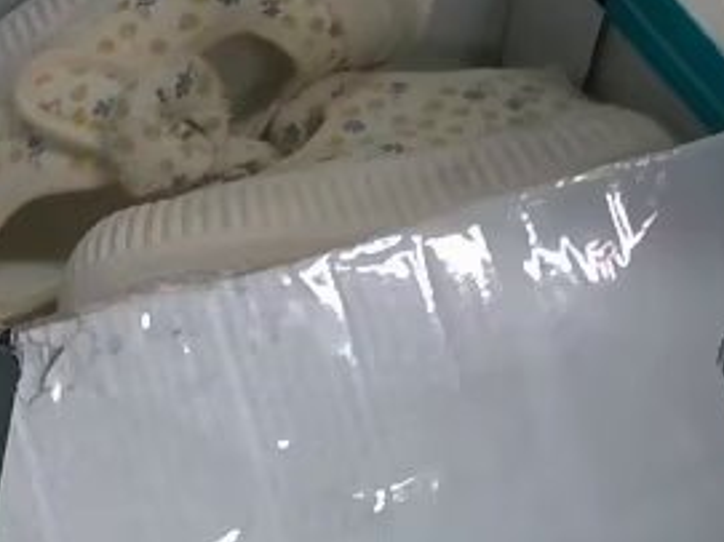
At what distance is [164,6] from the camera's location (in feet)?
0.91

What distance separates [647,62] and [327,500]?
0.15 meters

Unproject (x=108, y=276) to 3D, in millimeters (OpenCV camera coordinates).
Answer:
(-57, 1, 235)

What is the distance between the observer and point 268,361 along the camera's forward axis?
0.23 m

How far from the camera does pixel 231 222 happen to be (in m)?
0.24

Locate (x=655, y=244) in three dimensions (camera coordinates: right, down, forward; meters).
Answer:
(0.066, -0.006, 0.244)

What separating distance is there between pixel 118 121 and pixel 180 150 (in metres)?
0.02

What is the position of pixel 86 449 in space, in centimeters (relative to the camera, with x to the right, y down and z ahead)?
(-6.0, 3.9, 22.4)

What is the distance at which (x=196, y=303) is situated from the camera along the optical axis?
22.9 centimetres

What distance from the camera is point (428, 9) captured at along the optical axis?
316mm

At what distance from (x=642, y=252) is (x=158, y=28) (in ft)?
0.44

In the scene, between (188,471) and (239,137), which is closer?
(188,471)

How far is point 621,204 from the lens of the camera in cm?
24.4

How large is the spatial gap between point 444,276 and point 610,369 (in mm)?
44

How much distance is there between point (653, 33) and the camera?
290 mm

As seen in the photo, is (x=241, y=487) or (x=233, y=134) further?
(x=233, y=134)

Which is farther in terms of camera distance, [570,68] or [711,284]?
[570,68]

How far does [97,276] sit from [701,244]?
0.448 ft

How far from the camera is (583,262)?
0.24 m

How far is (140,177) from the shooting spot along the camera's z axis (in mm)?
270

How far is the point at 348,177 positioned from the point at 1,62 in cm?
10.3
